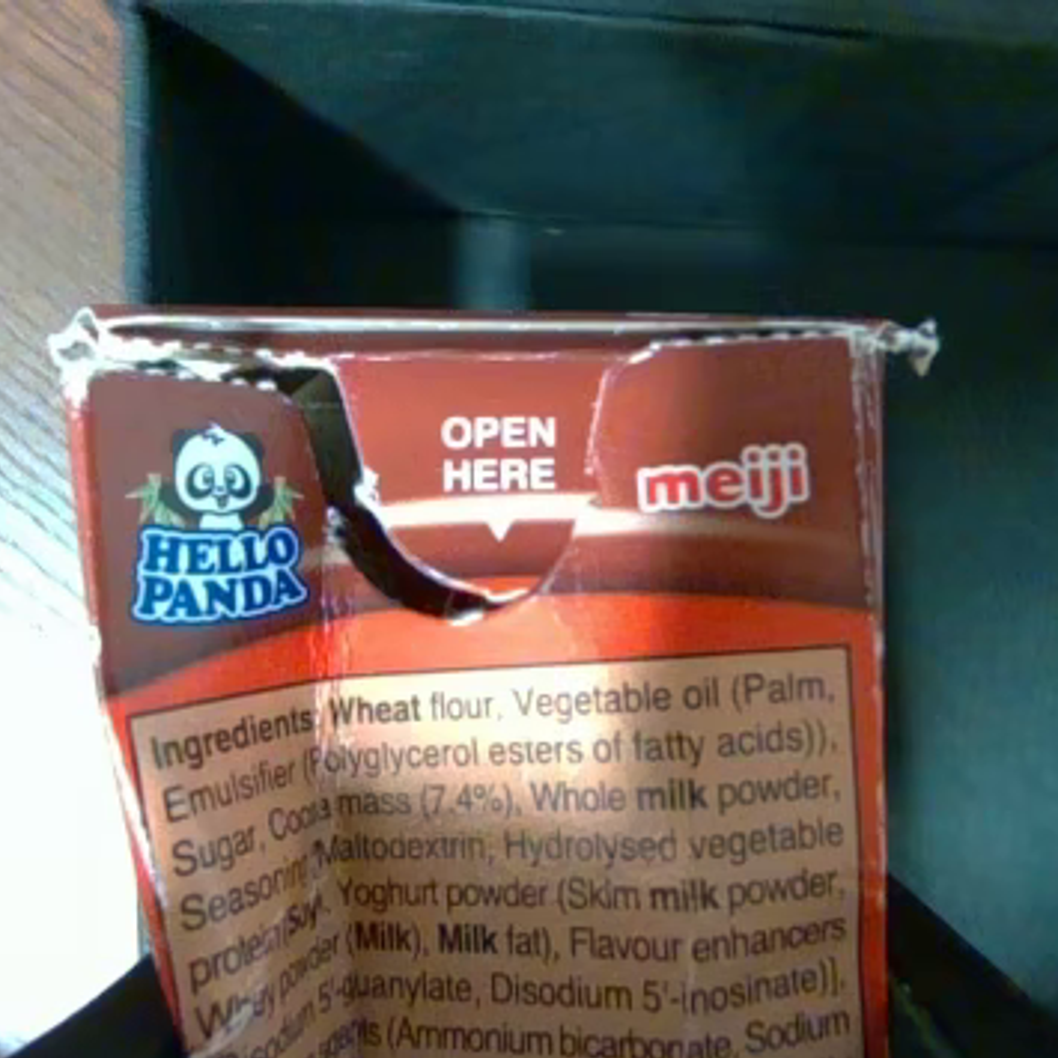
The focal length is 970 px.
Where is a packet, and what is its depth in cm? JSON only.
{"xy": [484, 537], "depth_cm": 7.1}
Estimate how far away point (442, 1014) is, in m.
0.071
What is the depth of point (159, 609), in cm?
6.4
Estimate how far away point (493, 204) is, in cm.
16.4
